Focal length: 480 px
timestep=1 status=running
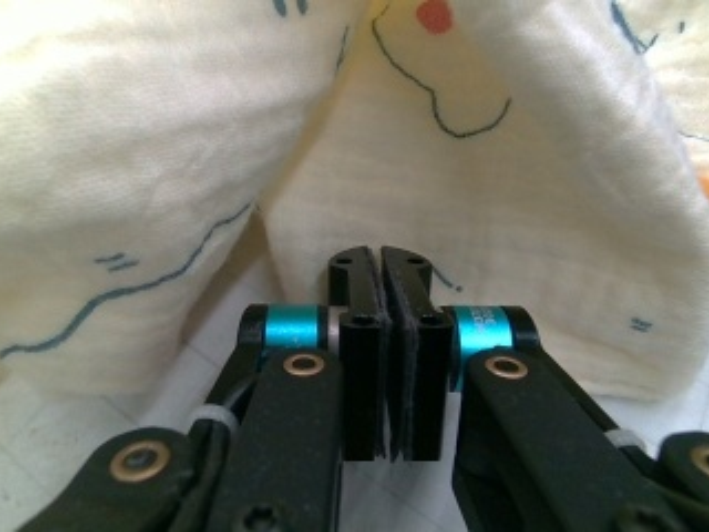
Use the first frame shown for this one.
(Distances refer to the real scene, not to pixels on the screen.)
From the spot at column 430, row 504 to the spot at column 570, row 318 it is 4.6 centimeters.
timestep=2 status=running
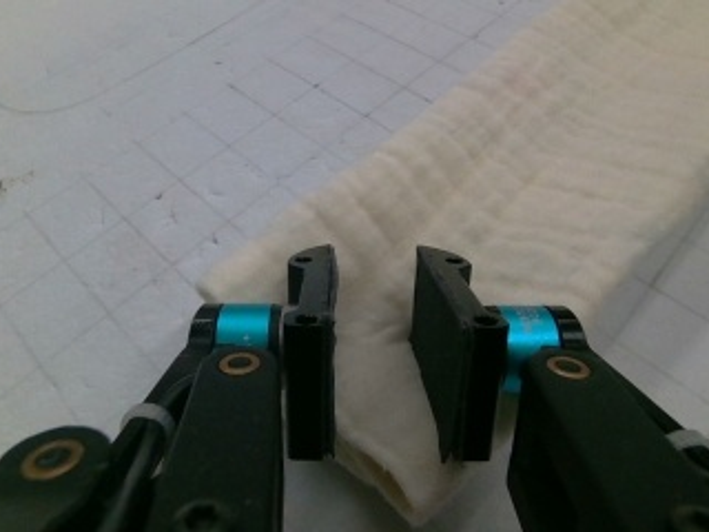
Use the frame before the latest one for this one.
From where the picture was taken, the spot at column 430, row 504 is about 9.4 centimeters away.
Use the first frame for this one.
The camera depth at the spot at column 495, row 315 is 8.4 centimeters.
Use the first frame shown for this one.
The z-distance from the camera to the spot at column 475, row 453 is 7.1 centimeters.
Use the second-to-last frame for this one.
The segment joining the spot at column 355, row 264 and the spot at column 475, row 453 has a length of 4.3 centimeters.
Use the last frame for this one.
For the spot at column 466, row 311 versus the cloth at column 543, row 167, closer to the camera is the spot at column 466, row 311.
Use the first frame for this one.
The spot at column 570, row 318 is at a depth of 9.8 centimeters.
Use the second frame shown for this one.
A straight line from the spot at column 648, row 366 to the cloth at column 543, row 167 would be 5.9 centimeters long.
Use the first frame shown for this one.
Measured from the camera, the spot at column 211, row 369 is 10.7 centimeters away.
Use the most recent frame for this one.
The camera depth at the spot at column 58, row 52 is 18.1 centimeters.
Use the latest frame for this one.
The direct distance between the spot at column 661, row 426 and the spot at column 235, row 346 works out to 5.9 centimeters.
